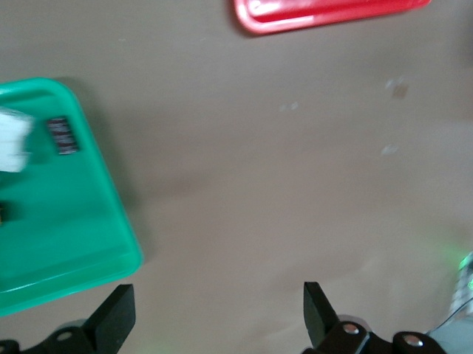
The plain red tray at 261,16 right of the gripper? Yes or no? yes
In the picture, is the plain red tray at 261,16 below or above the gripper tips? above
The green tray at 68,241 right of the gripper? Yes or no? no
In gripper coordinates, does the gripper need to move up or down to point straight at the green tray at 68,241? down
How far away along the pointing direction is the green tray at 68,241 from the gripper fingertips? 30 cm
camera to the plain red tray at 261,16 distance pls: 42 cm
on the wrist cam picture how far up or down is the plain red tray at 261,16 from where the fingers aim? 28 cm up
